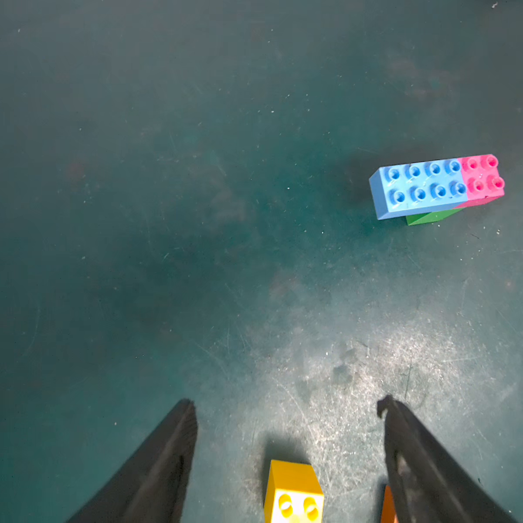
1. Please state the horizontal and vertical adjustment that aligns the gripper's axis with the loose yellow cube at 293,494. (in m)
0.003 metres right, then 0.116 metres down
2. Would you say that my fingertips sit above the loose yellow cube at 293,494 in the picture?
yes
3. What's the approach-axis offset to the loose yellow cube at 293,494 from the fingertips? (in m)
0.036 metres
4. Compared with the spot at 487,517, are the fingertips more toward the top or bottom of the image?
top
